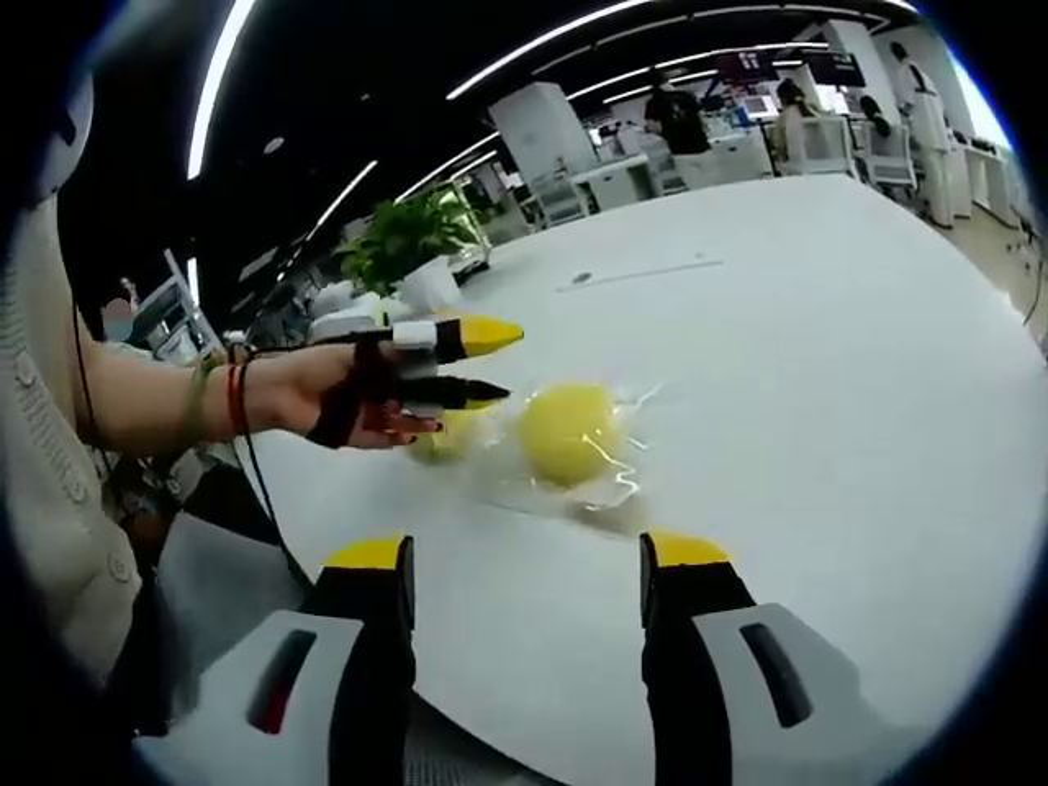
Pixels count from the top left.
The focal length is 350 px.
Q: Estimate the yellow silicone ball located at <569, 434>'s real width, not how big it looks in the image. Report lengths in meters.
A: The yellow silicone ball located at <569, 434>: about 0.072 meters.
